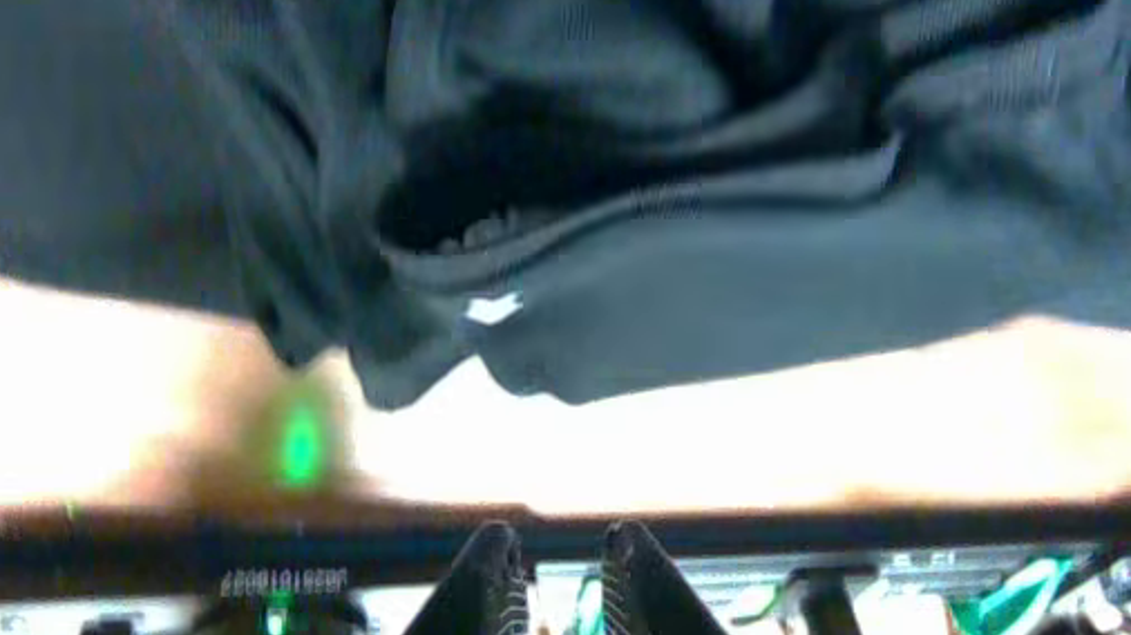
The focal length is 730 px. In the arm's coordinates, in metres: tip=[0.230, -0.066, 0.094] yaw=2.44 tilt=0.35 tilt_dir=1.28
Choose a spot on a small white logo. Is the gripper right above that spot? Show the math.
Small white logo: pixel (486, 309)
Going straight down, the gripper lands at: (514, 252)
Error right in the picture ≈ -0.006 m
Error up in the picture ≈ -0.016 m
Picture right, in the arm's axes = (cos(yaw), sin(yaw)) = (cos(2.44), sin(2.44)) = (-0.764, 0.645)
Picture up, in the arm's axes = (-sin(yaw), cos(yaw)) = (-0.645, -0.764)
Move = error right × picture right + error up × picture up = -0.006 × (-0.764, 0.645) + (-0.016) × (-0.645, -0.764) = (0.015, 0.008) m
New position = tip + move = (0.230, -0.066) + (0.015, 0.008) = (0.245, -0.058) m
Distance to move = √(0.015² + 0.008²) = 0.017 m
Lined up (within 0.02 m)? 0.017 < 0.02, so yes
